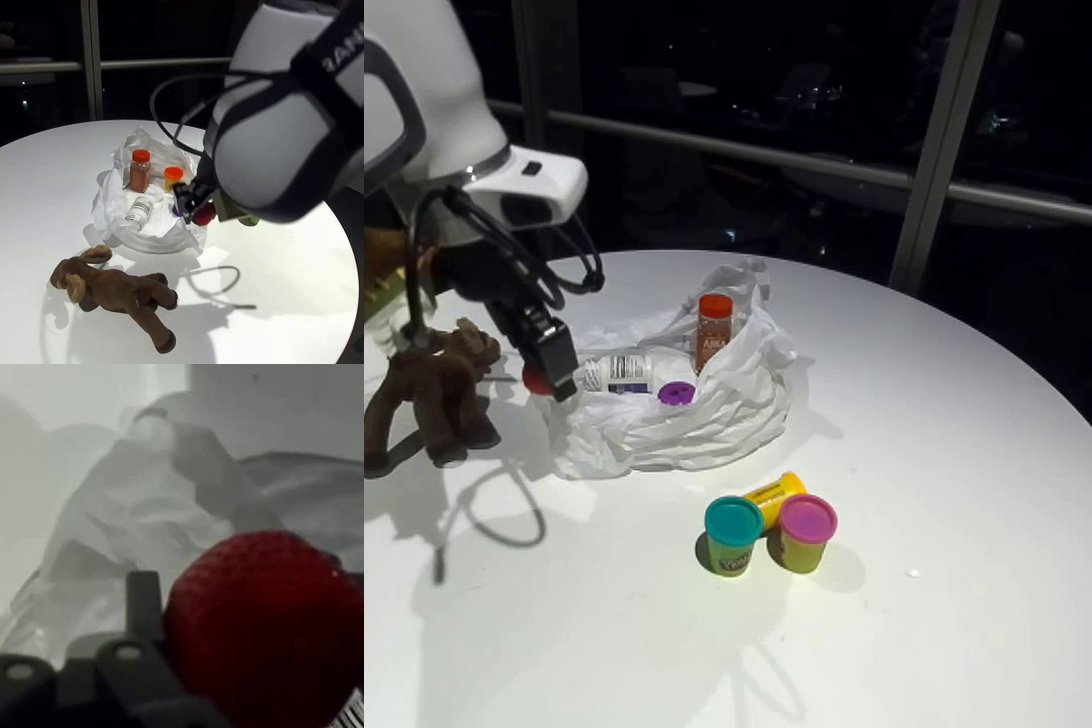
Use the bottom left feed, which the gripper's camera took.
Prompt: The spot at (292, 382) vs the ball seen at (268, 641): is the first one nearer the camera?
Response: No.

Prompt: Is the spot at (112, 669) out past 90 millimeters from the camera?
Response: Yes.

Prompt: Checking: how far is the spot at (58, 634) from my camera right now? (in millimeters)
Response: Close to 231 millimeters.

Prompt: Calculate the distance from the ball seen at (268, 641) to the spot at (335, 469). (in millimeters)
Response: approx 131 millimeters

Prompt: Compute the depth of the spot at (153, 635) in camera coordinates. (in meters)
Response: Its depth is about 0.137 meters.

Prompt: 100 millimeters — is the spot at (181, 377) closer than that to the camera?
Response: No.

